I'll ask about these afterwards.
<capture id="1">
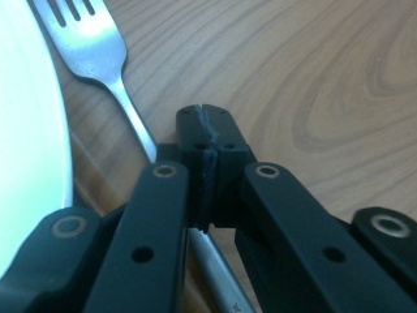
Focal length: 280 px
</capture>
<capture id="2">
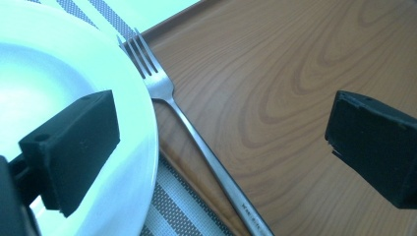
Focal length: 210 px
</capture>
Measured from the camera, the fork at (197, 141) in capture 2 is 158 mm away.
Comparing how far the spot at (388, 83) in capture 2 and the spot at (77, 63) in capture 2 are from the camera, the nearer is the spot at (77, 63) in capture 2.
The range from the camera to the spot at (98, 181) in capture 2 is 123 mm.
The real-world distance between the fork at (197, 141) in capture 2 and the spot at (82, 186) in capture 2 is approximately 96 mm.
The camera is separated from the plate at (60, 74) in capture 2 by 147 mm.
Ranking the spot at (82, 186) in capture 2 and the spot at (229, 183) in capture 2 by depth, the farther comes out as the spot at (229, 183) in capture 2.
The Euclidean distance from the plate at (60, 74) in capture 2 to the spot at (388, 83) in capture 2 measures 296 mm.
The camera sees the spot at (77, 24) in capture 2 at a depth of 146 mm.
